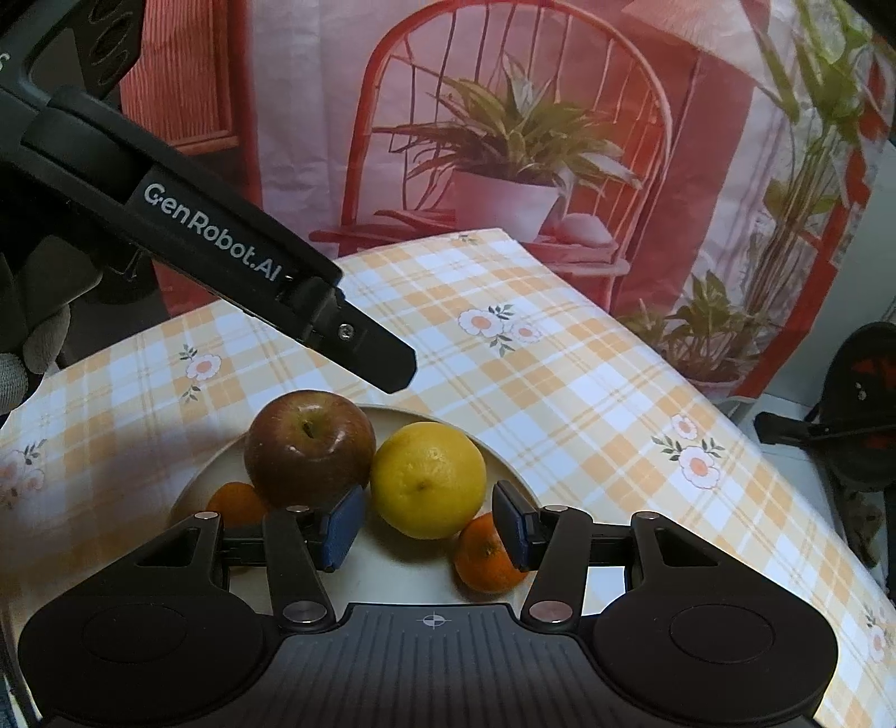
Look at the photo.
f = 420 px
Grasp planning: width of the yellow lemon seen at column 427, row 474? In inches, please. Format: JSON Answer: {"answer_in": 2.1}
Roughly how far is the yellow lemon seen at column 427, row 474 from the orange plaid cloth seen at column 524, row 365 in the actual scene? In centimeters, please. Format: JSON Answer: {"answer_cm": 17.1}
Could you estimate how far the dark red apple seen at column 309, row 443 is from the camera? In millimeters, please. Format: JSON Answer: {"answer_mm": 184}
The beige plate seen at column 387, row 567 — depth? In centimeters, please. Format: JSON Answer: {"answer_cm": 19.8}
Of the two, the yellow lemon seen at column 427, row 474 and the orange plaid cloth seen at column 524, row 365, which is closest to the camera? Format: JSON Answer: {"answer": "yellow lemon"}
